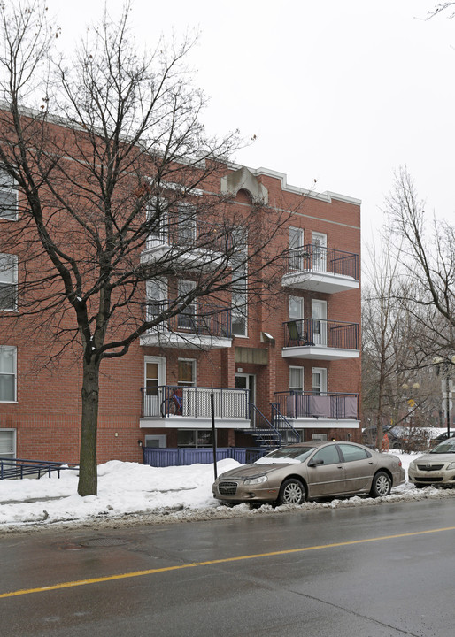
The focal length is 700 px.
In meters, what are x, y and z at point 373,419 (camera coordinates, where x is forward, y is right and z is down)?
(52.53, 10.95, 7.62)

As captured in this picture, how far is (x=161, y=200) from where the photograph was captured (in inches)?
551

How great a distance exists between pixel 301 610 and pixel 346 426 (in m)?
20.7

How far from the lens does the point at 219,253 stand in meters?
16.1

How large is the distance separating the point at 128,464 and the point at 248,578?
565 inches

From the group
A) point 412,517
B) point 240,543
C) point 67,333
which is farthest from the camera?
point 67,333

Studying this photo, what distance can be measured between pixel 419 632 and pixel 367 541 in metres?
4.25

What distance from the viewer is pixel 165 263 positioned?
13867mm

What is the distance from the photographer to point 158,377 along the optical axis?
24.0 meters

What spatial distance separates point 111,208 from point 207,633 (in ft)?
33.0

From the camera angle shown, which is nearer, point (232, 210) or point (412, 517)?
point (412, 517)

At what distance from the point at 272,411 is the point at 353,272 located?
6660mm

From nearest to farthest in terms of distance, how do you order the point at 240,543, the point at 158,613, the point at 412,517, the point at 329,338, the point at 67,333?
the point at 158,613 < the point at 240,543 < the point at 412,517 < the point at 67,333 < the point at 329,338

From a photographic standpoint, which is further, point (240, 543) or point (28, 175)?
point (28, 175)

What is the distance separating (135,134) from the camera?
15000 millimetres

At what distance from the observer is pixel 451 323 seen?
23.3 meters

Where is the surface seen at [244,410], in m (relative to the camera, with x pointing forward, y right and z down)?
(24.02, 0.59, 3.18)

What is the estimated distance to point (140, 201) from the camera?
1367 cm

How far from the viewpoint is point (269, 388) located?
1023 inches

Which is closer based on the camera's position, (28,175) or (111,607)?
(111,607)

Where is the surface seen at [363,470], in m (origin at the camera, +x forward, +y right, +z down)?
(15.35, 2.99, 3.34)

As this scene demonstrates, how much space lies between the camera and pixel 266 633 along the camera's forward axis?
18.0ft

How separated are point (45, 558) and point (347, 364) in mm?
21661
